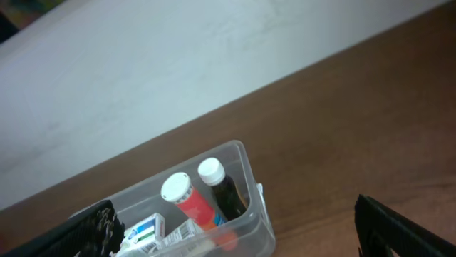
Could you work out how far sideways the hand has to go to line up with the container at (138, 202)? Answer in inches. Digits only. Use signs: + is left.
+5.7
From the fingertips, how far forward (along the gripper axis) is the container at (138, 202)? Answer in inches. Digits only.
8.7
